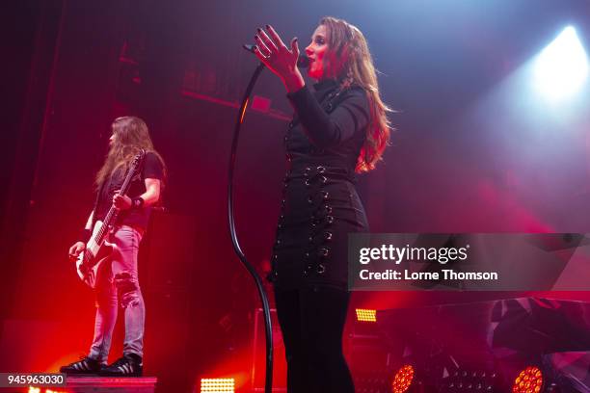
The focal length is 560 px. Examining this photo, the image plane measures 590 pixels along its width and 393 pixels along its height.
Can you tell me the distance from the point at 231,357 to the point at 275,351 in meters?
0.40

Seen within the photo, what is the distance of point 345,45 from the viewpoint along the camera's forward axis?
161 centimetres

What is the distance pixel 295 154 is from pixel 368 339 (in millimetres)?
3171

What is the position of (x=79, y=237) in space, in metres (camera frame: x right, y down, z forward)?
(-1.40, 0.27, 3.66)

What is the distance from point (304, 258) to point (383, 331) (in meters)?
2.81

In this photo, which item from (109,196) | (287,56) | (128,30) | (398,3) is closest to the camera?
(287,56)

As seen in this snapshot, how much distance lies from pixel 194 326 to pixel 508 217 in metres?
3.39

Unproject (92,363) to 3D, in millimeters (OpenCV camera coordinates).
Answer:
(-1135, 935, 3152)

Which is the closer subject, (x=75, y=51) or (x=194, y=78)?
(x=75, y=51)

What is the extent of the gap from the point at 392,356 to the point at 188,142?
2.27m

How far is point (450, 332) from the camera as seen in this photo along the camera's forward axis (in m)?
3.28

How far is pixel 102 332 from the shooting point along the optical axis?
332 centimetres

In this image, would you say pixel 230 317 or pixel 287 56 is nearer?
pixel 287 56

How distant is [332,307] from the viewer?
1312mm

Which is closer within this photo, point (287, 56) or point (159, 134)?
point (287, 56)

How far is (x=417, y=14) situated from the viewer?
503 cm

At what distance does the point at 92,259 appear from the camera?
3.48 m

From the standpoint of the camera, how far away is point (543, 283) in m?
4.07

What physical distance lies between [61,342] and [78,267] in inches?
18.4

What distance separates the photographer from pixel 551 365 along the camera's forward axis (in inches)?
107

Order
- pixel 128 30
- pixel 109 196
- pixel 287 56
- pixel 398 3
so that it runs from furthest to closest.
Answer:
1. pixel 398 3
2. pixel 128 30
3. pixel 109 196
4. pixel 287 56

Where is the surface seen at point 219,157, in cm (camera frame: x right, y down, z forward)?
(-64, -33, 476)

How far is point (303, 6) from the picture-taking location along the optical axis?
470 cm
